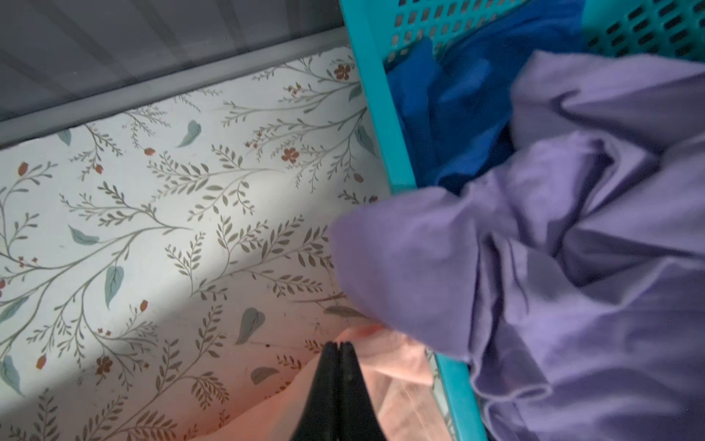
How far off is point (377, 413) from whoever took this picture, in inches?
I'd say 2.4 inches.
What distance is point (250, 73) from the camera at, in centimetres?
The camera is 24.0 centimetres from point (250, 73).
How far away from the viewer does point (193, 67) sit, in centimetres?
Close to 24.4 centimetres.
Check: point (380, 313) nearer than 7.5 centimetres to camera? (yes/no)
No.
